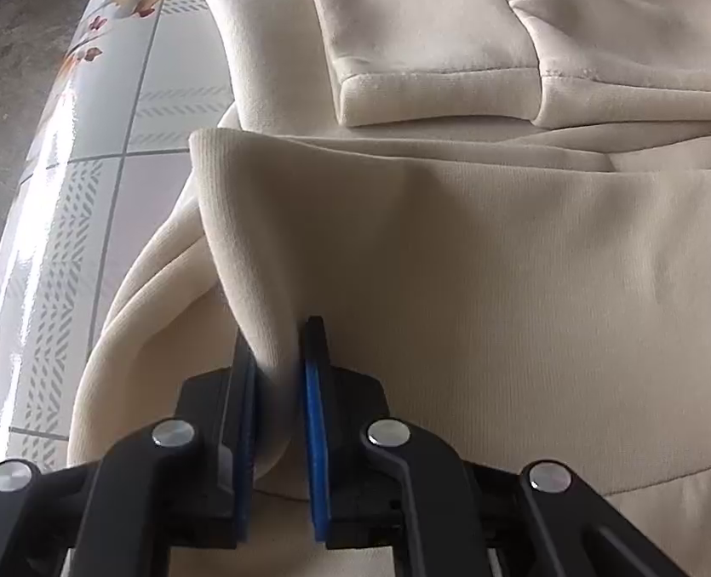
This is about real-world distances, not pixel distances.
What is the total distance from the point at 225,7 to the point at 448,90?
3.50 inches

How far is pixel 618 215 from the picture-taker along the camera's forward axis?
133 mm

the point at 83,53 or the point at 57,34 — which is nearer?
the point at 83,53

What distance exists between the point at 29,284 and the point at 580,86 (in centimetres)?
18.7

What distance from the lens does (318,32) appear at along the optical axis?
158 mm

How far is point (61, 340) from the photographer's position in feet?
0.467

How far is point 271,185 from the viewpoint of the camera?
0.108 metres

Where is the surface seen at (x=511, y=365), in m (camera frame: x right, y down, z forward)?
(0.038, 0.020, 0.124)

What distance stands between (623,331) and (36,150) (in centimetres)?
21.7

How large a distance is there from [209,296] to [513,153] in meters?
0.091

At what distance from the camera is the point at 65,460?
12.9 cm

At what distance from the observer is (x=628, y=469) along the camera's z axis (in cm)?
11.4

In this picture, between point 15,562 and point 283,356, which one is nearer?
point 15,562

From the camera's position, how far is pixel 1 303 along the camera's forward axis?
0.151 metres

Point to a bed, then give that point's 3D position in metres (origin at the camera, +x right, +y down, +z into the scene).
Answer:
(125,107), at (-0.085, -0.066, 0.173)

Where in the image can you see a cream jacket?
(576, 209)

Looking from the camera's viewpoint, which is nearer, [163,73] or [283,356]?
[283,356]

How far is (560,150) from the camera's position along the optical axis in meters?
0.139

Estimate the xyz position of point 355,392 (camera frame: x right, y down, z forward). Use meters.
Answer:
(0.000, 0.019, 0.096)
